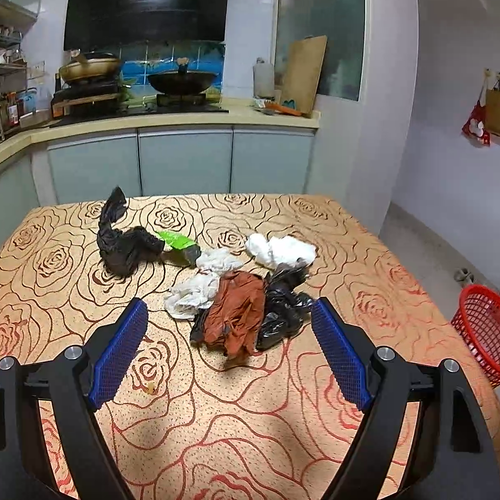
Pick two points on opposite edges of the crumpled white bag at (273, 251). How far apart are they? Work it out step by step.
Actual size ≈ 9.3 cm
Opposite edges: (245, 249), (316, 256)
Apparent size = sqrt((316 - 245)^2 + (256 - 249)^2) = 71 px
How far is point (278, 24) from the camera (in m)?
1.111
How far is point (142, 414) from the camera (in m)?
0.157
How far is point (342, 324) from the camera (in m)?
0.089
